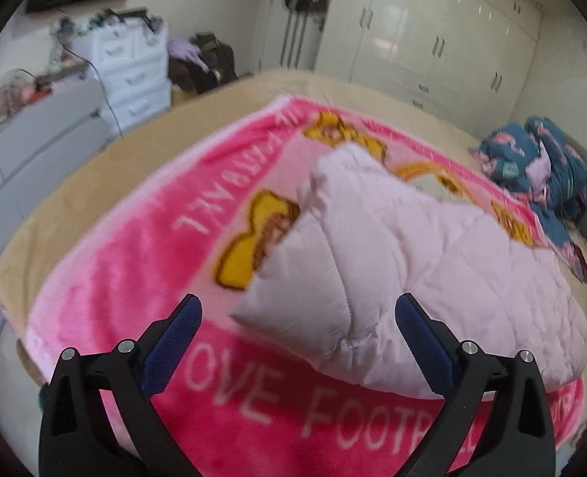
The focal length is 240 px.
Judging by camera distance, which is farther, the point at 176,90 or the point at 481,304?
the point at 176,90

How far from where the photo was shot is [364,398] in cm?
18.4

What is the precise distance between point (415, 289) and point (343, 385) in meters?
0.114

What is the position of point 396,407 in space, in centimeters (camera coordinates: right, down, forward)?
(10.3, 17.1, 17.8)

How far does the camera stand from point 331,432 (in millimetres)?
158

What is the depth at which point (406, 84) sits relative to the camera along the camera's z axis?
1.945 meters

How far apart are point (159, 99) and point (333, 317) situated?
5.168ft

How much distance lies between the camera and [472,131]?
200.8cm

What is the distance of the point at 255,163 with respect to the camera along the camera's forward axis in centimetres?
40.9

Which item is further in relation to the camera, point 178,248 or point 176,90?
point 176,90

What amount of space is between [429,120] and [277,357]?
5.103 feet

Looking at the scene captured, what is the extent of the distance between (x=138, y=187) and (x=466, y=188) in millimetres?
800

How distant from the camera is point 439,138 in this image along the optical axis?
0.937 m

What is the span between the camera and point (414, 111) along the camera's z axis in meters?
1.210

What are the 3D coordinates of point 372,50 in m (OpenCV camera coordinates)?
(0.810, -1.926, 1.789)

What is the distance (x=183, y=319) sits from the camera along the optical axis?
0.305ft

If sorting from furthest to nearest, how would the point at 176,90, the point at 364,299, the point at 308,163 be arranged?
the point at 176,90, the point at 308,163, the point at 364,299

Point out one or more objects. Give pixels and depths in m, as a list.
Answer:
- blanket (135,256): 0.234 m
- pale pink quilted jacket (433,256): 0.184 m
